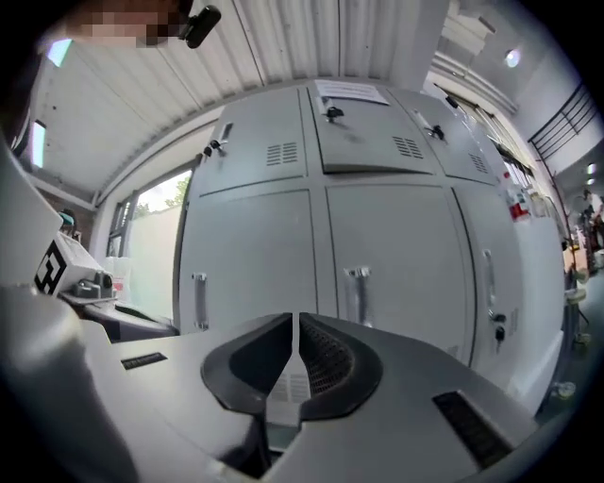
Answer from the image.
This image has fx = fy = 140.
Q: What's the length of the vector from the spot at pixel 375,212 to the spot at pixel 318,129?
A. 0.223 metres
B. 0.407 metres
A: A
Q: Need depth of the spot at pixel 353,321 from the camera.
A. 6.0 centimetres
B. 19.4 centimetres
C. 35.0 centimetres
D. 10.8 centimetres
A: B
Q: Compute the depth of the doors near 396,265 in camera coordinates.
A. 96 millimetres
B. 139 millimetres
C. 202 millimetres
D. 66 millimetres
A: C
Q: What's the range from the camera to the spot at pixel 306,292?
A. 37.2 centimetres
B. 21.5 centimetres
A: B
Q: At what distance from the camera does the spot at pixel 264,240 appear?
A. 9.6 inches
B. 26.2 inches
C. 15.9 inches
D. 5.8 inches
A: A
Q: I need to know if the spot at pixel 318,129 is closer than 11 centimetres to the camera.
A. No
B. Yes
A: A
